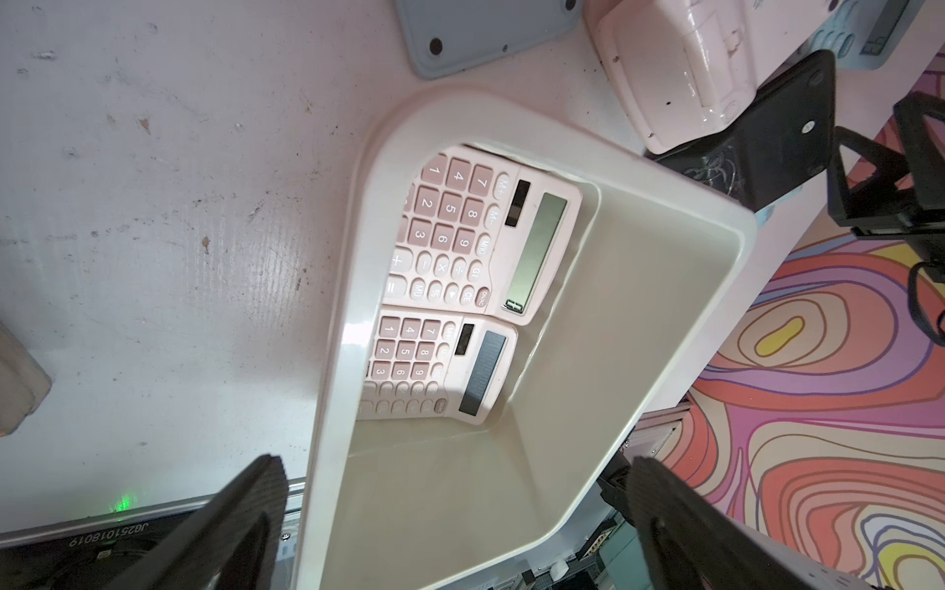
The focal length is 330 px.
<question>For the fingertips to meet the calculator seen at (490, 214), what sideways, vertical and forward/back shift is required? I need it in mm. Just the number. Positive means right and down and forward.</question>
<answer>[+12, -24, +183]</answer>
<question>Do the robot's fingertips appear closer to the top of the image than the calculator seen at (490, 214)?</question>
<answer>no</answer>
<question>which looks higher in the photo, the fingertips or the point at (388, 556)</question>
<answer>the fingertips</answer>
